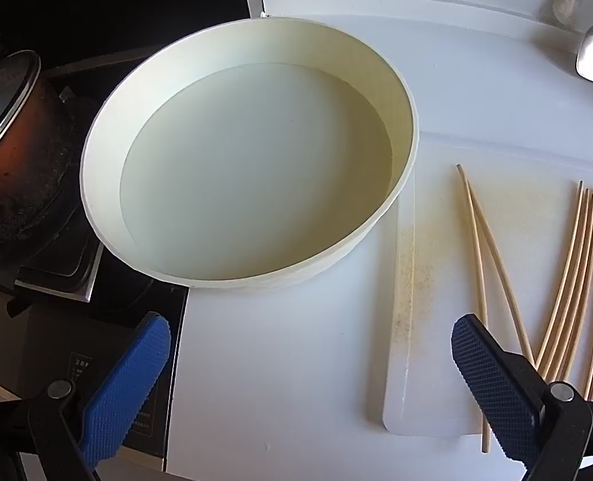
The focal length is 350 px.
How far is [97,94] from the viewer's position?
16.54 inches

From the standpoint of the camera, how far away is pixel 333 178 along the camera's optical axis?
11.45 inches

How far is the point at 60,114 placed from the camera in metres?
0.27

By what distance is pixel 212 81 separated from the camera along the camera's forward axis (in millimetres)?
355

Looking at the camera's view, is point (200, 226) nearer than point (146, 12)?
Yes

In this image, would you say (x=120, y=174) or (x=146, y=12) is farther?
(x=146, y=12)

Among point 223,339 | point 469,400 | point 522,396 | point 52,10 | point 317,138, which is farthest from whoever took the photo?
point 52,10

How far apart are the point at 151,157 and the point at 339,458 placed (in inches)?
12.28

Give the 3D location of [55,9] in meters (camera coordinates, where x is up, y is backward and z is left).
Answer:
(0.340, -0.353, 0.374)

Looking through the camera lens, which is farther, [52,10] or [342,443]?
[52,10]

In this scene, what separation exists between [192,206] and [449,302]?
224 mm

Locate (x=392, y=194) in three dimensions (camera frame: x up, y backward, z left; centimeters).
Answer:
(2.9, -22.0, -6.2)

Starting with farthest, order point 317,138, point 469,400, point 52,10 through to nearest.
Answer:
point 52,10
point 317,138
point 469,400

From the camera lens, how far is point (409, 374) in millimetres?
235

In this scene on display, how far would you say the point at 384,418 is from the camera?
0.23 m

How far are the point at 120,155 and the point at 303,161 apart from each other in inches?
7.25

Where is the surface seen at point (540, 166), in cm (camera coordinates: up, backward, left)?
(7.3, -29.2, -24.9)

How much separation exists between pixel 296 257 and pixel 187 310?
10.3cm

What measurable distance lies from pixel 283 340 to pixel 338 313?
0.155ft

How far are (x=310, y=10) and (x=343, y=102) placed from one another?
0.746ft

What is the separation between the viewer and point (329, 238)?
0.27 m

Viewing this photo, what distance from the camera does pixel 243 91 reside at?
1.126 ft

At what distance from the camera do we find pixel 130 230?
288mm
